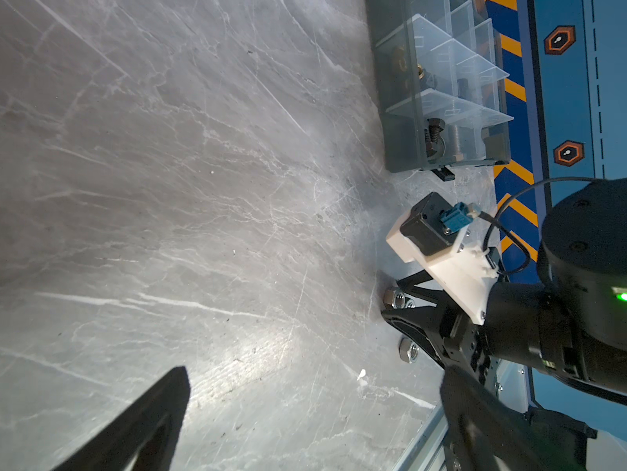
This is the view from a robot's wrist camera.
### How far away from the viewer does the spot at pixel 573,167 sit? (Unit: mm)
507 mm

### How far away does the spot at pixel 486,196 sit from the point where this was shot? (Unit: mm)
504 mm

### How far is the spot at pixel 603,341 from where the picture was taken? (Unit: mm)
147 mm

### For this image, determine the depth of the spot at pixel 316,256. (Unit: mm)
228 mm

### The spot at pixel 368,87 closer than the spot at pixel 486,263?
No

